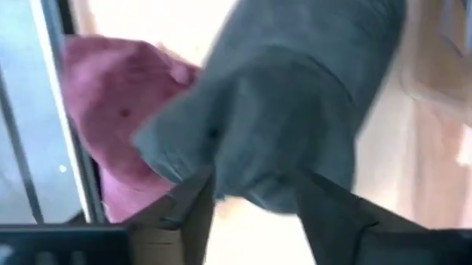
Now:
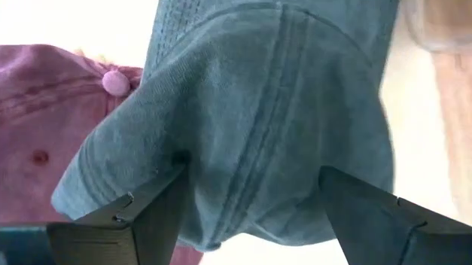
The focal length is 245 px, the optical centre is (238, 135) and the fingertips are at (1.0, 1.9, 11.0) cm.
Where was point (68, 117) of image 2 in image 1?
[147, 90]
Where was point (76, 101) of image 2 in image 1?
[154, 81]
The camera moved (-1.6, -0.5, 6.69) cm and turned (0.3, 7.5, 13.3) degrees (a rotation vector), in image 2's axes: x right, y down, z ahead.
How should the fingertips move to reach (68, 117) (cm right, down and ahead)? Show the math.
Same point in image 1: (147, 90)
Lens distortion: small
Without the rotation = (147, 90) rotated by (-0.3, -7.5, -13.3) degrees = (100, 116)
Shift in x = 100 - 68 = 32 px
Pixels from centre = 100 - 238 = -138 px
Depth = (focal length * move right - pixels from centre * move ahead) / shift = (245 * (-1.6) - (-138) * 6.69) / 32 = (-392 - (-923.22)) / 32 = 531.22 / 32 = 16.6 cm
Right of the camera = (x - centre x) * depth / focal length = (68 - 238) * 16.6 / 245 = -11.5 cm
Down from the camera = (y - centre y) * depth / focal length = (117 - 135) * 16.6 / 245 = -1.2 cm
Offset = (right, down, depth) - fingertips = (-11.5, -1.2, 16.6) - (1.0, 1.9, 11.0) = (-12.5, -3.1, 5.6) cm
Between the fingers? no
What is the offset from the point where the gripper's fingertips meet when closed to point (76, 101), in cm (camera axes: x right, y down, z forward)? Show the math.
Same point in image 1: (154, 81)
Lens distortion: small
Without the rotation = (154, 81) rotated by (-0.3, -7.5, -13.3) degrees = (106, 105)
Shift in x = 106 - 76 = 30 px
Pixels from centre = 106 - 238 = -132 px
Depth = (focal length * move right - pixels from centre * move ahead) / shift = (245 * (-1.6) - (-132) * 6.69) / 30 = (-392 - (-883.08)) / 30 = 491.08 / 30 = 16.4 cm
Right of the camera ≈ -11.0 cm
Down from the camera ≈ -2.3 cm
Offset = (right, down, depth) - fingertips = (-11.0, -2.3, 16.4) - (1.0, 1.9, 11.0) = (-12.0, -4.2, 5.4) cm
Between the fingers? no
